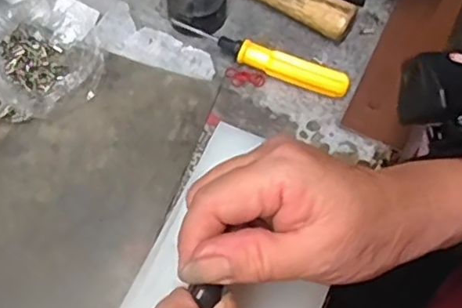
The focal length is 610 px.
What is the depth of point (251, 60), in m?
0.38
